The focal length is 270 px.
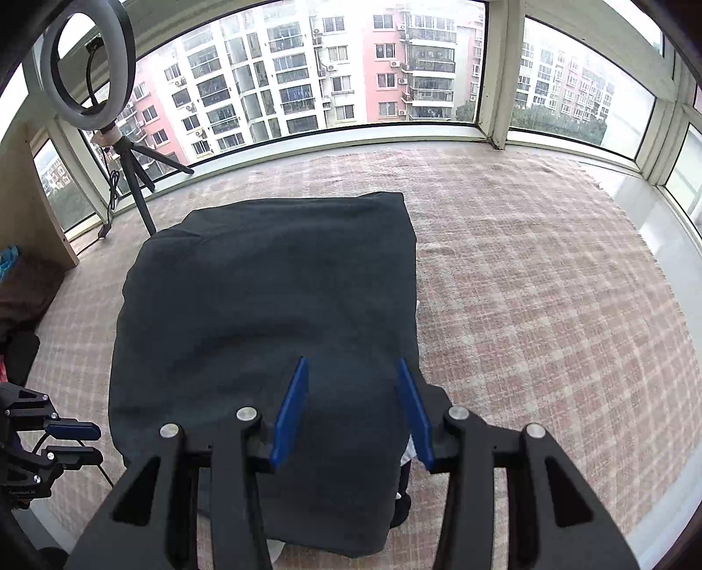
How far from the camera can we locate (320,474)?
12.1 cm

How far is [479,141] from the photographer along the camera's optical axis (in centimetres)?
42.8

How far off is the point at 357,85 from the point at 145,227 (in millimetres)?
477

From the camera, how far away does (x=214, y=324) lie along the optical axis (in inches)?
7.08

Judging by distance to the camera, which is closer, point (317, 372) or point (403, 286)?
point (317, 372)

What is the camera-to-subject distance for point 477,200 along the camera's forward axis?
34.3cm

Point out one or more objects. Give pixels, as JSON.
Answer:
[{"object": "small tripod", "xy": [141, 176]}]

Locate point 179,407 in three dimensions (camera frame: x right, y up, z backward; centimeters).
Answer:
(-12.4, -8.5, -15.3)

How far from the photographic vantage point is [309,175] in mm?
405

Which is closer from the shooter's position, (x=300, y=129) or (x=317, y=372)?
(x=317, y=372)

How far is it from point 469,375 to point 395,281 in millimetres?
116

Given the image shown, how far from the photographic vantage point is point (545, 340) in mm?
224

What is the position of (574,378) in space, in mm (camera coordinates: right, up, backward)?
(231, -91, -195)

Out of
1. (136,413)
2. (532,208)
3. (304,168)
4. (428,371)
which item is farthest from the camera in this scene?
(304,168)

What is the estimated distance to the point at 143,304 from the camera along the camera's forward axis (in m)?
0.187

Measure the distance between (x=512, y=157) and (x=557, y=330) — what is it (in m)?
0.368

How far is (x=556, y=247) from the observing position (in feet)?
0.941

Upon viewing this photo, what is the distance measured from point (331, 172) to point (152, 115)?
0.398m
